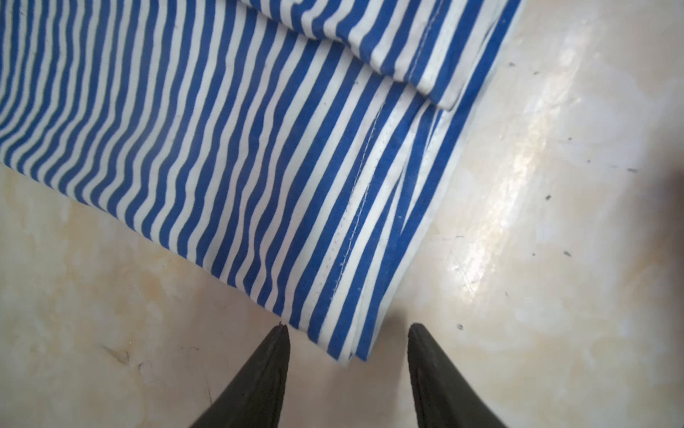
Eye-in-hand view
Counting only the direction the gripper points, the striped cloth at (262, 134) is ahead of the jaw tips by 45 millimeters.
In the wrist camera frame, the gripper points at the striped cloth by going up.
Measured against the claw, the striped cloth lies left.
